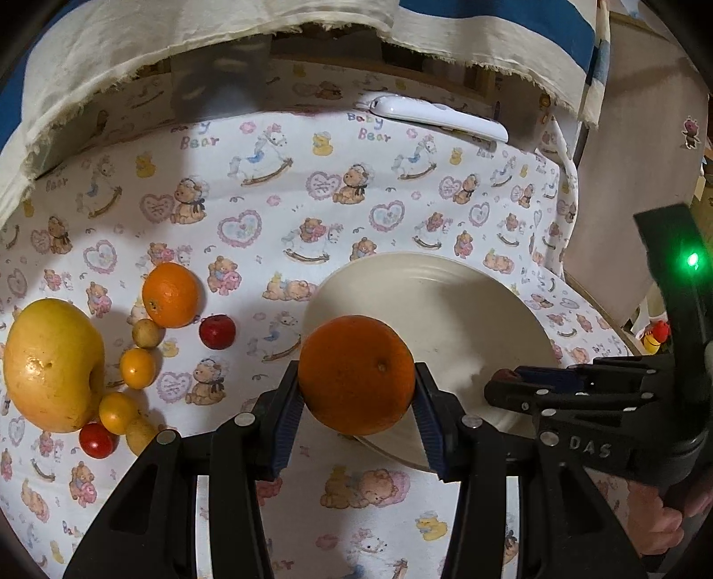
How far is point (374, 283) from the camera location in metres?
0.23

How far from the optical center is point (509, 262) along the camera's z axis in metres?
0.32

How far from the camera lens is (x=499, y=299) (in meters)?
0.23

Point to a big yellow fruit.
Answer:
[51,364]

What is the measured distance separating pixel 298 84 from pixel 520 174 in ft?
0.94

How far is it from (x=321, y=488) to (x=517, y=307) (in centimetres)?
21.3

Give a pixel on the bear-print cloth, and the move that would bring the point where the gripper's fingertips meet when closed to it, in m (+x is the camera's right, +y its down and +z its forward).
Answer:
(276,214), offset (-0.062, -0.102, 0.075)

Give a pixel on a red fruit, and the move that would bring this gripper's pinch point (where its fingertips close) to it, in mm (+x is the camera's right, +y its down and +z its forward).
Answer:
[217, 331], offset (-94, -12, 39)

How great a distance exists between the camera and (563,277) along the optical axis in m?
0.36

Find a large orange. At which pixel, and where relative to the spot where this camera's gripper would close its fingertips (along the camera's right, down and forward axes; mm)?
[356, 374], offset (1, -8, -37)

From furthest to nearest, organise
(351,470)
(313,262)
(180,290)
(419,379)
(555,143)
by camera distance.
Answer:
(555,143), (313,262), (180,290), (351,470), (419,379)

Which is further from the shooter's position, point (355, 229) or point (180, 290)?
point (355, 229)

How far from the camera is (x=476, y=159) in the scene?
23.6 cm

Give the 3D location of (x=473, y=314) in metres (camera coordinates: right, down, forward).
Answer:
(0.106, 0.015, 0.227)

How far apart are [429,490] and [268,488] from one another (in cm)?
9.0

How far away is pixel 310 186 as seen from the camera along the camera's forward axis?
20.1 centimetres

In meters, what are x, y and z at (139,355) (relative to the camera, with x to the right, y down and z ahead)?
(-0.145, 0.039, 0.138)

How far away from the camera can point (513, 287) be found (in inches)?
12.71

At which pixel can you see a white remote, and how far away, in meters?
(434, 118), 0.189 meters

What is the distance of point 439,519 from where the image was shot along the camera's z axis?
110mm

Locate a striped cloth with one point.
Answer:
(490, 26)

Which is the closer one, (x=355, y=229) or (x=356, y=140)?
(x=356, y=140)

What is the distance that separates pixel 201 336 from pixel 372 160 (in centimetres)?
18.7
